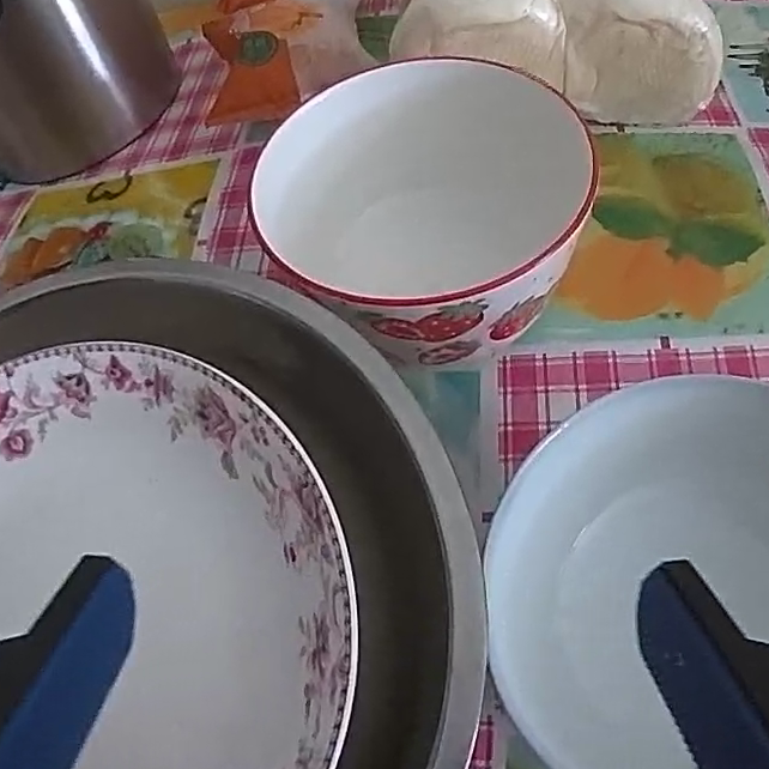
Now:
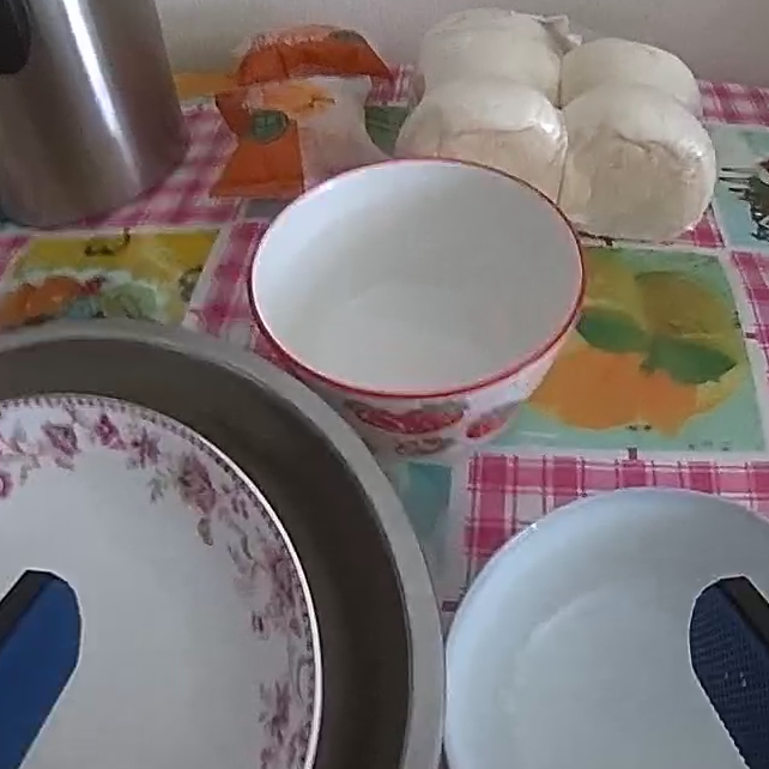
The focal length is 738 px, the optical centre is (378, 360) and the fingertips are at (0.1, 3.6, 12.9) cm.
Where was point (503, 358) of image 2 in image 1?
[520, 254]
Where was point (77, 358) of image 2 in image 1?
[81, 305]
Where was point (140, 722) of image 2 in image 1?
[184, 668]
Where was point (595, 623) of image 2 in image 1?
[640, 523]
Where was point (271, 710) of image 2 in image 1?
[311, 643]
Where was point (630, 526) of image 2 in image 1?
[669, 417]
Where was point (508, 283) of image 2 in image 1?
[516, 177]
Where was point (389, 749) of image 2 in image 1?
[435, 673]
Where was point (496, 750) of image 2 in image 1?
[546, 668]
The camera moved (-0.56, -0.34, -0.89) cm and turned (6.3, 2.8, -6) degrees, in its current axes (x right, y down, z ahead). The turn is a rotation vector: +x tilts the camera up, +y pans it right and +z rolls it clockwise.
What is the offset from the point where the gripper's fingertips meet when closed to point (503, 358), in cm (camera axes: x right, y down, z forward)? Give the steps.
Match in image 1: (520, 254)
Lens distortion: too large to triangulate
Estimated depth: about 27.6 cm
Right of the camera = (x - centre x) * depth / focal length = (503 - 378) * 27.6 / 738 = 4.7 cm
Down from the camera = (y - centre y) * depth / focal length = (358 - 360) * 27.6 / 738 = -0.1 cm
From the fingertips = (right, down, depth) - fingertips = (4.7, -0.1, 27.6) - (0.1, 3.6, 12.9) = (4.6, -3.7, 14.7) cm
Between the fingers? no
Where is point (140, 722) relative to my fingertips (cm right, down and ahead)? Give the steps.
Match in image 1: (184, 668)
Lens distortion: too large to triangulate
Estimated depth: about 18.4 cm
Right of the camera: about -6.8 cm
Down from the camera: about 10.3 cm
From the fingertips = (right, down, depth) - fingertips = (-6.8, 10.3, 18.4) - (0.1, 3.6, 12.9) = (-6.9, 6.7, 5.5) cm
Between the fingers? no
